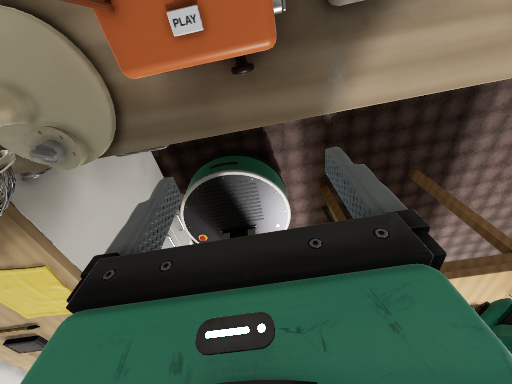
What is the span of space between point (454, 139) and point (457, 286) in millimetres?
879

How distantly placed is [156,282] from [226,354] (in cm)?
3.3

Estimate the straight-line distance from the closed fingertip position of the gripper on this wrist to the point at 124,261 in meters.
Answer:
0.102

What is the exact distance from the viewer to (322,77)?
318mm

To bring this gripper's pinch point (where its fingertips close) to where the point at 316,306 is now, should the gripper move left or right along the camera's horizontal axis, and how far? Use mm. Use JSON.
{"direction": "right", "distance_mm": 20}

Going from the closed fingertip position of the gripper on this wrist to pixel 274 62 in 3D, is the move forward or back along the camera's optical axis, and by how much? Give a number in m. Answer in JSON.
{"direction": "forward", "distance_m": 0.141}

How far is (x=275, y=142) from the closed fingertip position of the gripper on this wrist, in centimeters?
108.6

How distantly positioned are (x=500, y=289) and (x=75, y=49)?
133.9cm

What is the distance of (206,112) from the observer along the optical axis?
34.0cm

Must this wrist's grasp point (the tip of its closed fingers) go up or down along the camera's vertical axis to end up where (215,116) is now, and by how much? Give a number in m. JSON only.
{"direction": "up", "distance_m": 0.104}

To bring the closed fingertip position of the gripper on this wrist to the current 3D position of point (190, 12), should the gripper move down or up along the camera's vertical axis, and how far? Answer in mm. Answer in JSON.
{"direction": "up", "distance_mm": 143}

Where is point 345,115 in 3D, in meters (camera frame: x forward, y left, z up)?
(1.144, -0.464, 0.396)

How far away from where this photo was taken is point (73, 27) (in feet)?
0.907

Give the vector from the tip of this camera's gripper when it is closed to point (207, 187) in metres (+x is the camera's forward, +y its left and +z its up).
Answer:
(0.876, 0.224, 0.008)

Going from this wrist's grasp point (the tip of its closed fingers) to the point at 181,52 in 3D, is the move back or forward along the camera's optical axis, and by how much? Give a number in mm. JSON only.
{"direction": "forward", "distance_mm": 47}

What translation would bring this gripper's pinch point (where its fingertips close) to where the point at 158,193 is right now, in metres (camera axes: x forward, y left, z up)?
(-0.020, 0.059, -0.014)

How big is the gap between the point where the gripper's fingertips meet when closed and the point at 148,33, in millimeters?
167

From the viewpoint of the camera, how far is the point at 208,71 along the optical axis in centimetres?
30.9

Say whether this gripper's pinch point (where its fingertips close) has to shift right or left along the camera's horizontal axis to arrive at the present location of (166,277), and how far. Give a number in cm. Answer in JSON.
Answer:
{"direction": "left", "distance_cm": 2.4}

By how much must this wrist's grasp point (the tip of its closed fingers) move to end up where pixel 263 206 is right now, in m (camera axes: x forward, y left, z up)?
(0.952, -0.043, -0.086)
